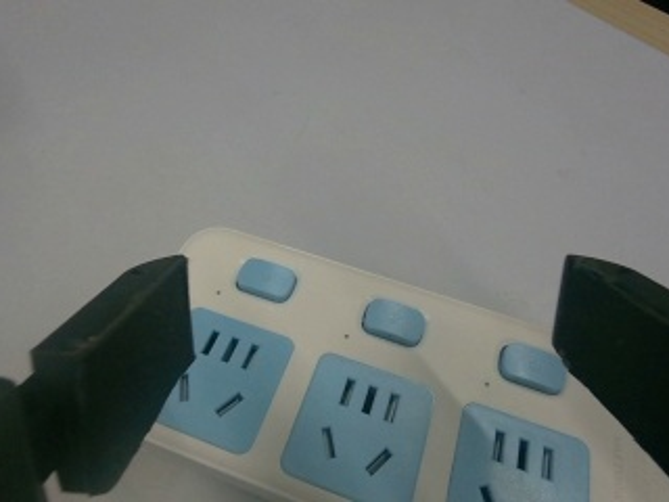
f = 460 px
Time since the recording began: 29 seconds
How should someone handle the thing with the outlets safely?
With dry hands, avoiding the slots
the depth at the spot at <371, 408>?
About 12.2 centimeters.
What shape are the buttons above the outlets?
They are rectangles with rounded corners.
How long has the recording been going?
29 seconds
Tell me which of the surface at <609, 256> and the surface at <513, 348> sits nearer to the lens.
The surface at <513, 348>.
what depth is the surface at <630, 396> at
About 7.6 centimeters.
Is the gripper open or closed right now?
The gripper is open, with its two dark fingers spread apart.
